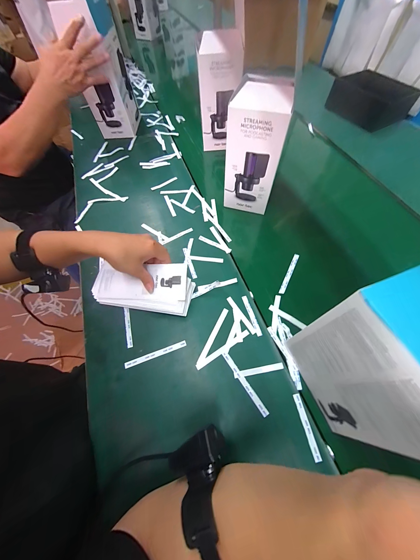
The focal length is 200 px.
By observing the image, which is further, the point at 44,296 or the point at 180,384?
the point at 44,296

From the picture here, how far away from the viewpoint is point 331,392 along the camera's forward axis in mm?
287

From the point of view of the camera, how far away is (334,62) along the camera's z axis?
1.210m

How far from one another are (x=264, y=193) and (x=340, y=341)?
0.393 metres

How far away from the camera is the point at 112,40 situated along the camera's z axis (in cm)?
59.8

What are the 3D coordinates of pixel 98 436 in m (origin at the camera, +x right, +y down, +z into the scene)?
(-0.182, 0.253, 0.328)

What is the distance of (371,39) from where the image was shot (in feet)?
3.327

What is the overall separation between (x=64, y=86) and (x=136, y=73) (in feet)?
2.528

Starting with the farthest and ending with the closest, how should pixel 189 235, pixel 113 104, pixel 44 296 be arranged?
pixel 44 296
pixel 113 104
pixel 189 235

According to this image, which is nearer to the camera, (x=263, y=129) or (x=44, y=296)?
(x=263, y=129)

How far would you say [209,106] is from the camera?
614mm

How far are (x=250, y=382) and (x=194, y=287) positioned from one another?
213mm

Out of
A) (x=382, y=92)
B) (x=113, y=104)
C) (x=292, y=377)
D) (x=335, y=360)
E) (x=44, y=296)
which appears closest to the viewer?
(x=335, y=360)

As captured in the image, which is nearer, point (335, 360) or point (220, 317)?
point (335, 360)

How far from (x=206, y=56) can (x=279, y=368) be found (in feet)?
2.508

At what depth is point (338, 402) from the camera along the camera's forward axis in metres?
0.277

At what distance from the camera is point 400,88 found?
0.767 meters

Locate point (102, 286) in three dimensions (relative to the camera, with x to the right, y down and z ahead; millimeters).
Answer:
(-223, 14, 421)

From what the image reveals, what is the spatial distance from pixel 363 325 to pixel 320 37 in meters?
1.960

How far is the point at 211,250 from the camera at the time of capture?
49.5 centimetres

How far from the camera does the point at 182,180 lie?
62.3cm

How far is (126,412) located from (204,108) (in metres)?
0.805

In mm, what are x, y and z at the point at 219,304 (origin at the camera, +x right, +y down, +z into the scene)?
(20, 51, 426)
